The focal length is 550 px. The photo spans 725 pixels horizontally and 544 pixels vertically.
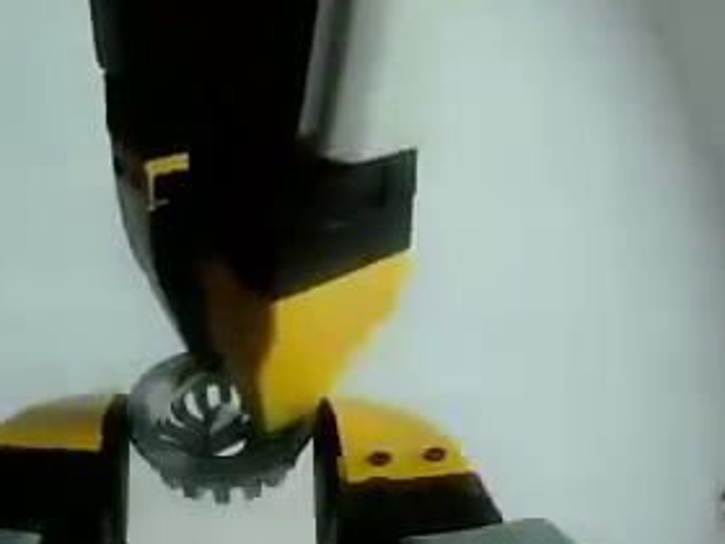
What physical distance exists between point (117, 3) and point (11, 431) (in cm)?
7.8

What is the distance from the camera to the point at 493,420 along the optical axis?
0.800 m

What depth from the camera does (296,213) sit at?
0.214 feet

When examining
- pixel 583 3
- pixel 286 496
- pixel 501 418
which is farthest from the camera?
pixel 583 3

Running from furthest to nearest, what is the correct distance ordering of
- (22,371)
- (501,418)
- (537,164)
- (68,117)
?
(537,164), (501,418), (68,117), (22,371)

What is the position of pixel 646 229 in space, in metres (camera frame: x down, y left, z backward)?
(-0.054, -0.611, -1.061)

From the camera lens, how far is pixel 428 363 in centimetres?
75.6

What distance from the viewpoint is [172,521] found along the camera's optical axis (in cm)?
56.1

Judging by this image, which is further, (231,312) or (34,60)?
(34,60)

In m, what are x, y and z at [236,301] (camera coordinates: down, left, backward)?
(0.005, 0.018, -0.080)

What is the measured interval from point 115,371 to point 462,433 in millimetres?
480

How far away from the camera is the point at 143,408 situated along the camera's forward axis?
107 mm

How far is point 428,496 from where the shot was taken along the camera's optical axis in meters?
0.082

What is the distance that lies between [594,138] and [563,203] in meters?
0.200

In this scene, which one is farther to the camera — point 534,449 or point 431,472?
point 534,449

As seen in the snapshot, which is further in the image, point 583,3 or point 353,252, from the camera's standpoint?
point 583,3

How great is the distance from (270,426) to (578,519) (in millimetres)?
977

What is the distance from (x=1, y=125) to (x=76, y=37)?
0.158 metres

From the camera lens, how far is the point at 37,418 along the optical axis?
8.6cm

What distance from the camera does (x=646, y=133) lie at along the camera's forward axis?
3.726 feet

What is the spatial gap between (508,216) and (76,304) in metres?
0.648

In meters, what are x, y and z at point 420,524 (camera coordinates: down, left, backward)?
(0.037, -0.010, -0.074)

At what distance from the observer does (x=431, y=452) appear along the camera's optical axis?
0.313 feet
